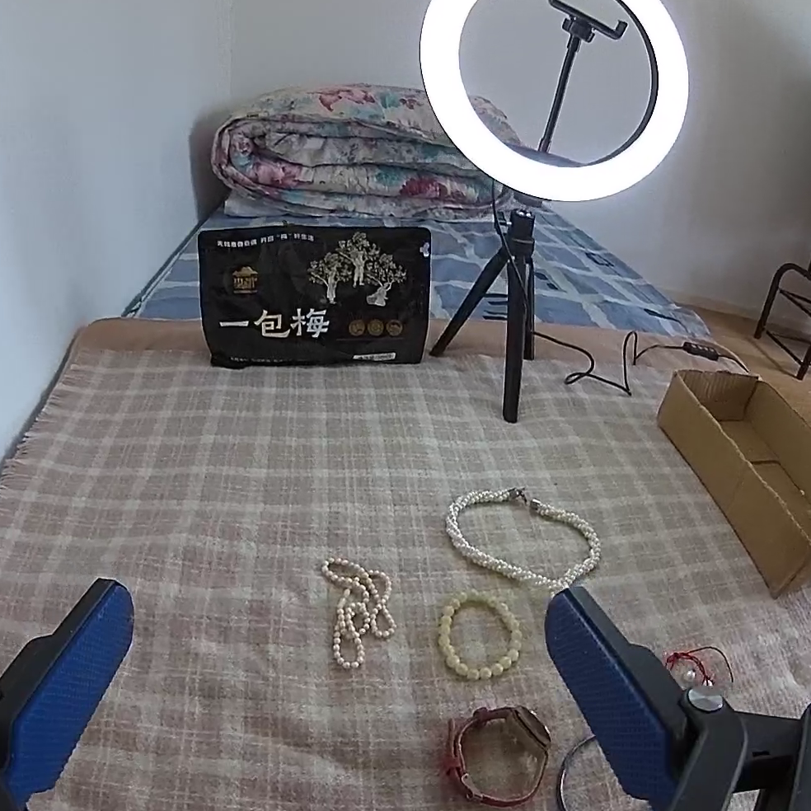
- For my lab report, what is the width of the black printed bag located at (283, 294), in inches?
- 5.6 inches
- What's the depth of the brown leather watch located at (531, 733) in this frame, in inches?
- 8.9 inches
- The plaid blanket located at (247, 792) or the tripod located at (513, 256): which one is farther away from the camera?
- the tripod
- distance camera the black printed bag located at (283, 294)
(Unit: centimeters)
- 49.5 centimeters
